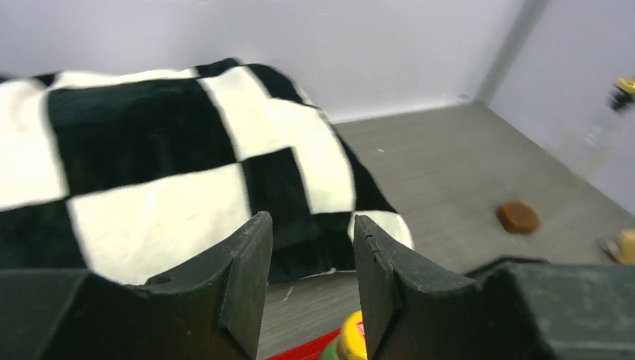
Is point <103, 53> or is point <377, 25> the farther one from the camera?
Point <377, 25>.
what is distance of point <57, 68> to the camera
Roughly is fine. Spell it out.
Four hundred fifty-two millimetres.
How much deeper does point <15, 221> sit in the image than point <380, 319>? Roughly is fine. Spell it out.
One hundred sixty millimetres.
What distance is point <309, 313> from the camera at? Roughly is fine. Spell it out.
Three hundred ninety-eight millimetres.
